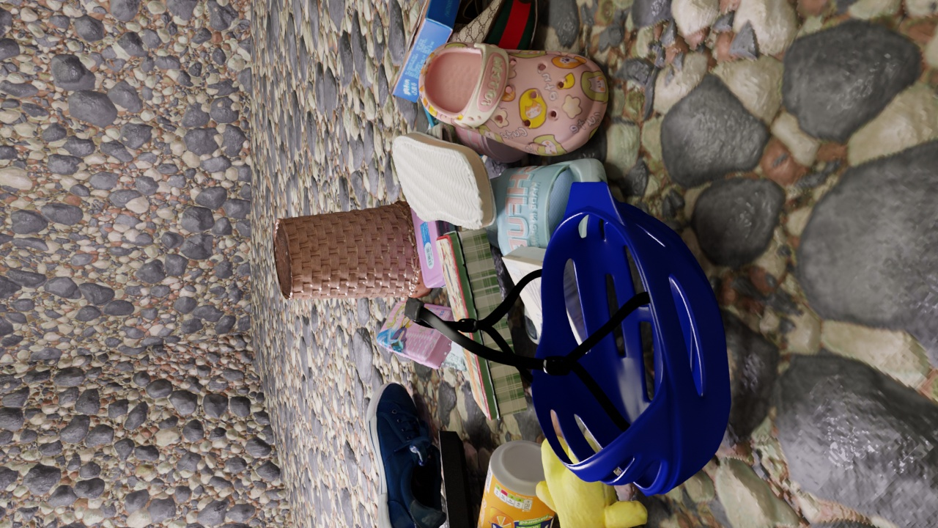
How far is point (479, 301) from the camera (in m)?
0.72
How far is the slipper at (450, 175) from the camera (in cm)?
73.2
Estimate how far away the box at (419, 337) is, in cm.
98.7
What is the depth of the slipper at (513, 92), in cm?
60.8
